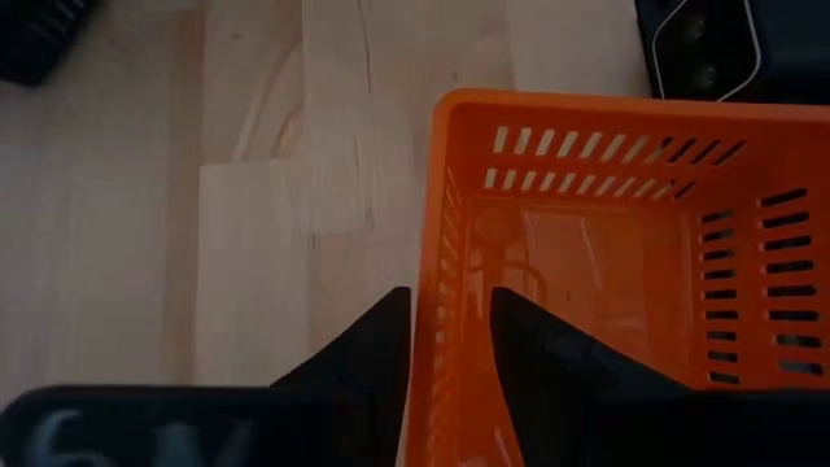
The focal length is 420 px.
Straight-line distance, gripper fingertips to the orange basket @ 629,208?
A) 98mm
B) 62mm
-> A
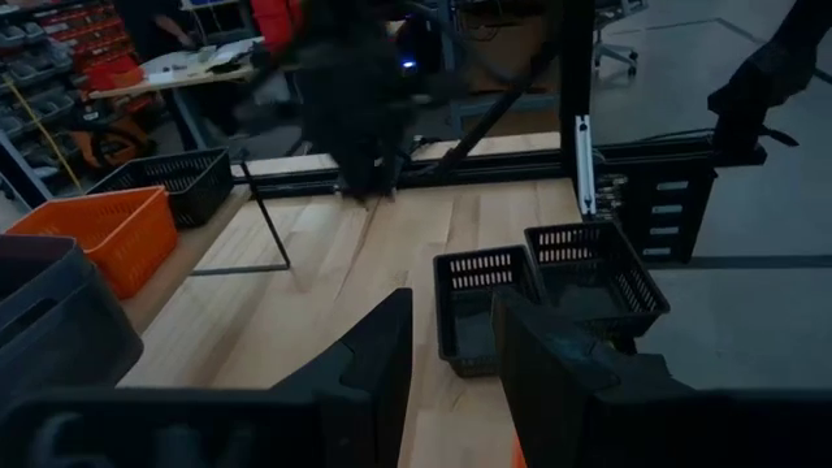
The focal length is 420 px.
Straight-line distance, gripper fingertips to the orange basket @ 128,238?
A) 671mm
B) 408mm
-> B
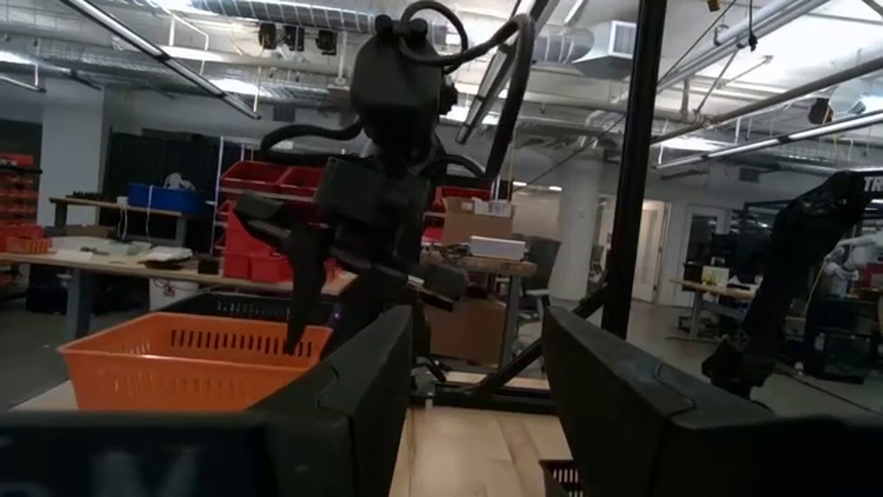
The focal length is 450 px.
Straight-line distance, gripper fingertips to the orange basket @ 140,366?
A) 331mm
B) 1123mm
C) 2068mm
D) 609mm
-> A
